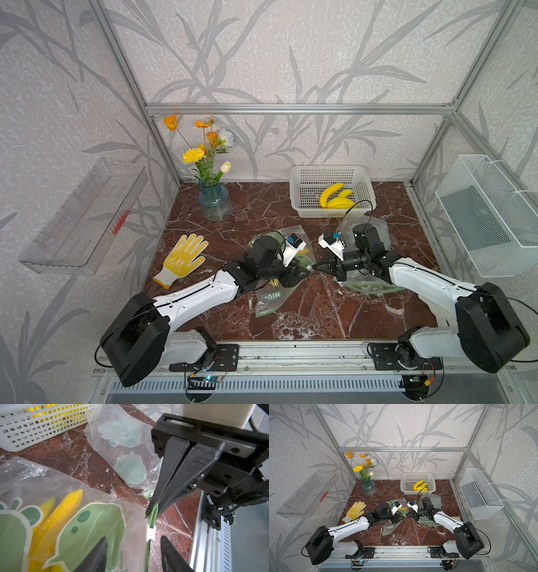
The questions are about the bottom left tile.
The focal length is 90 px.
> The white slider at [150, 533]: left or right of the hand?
My answer: right.
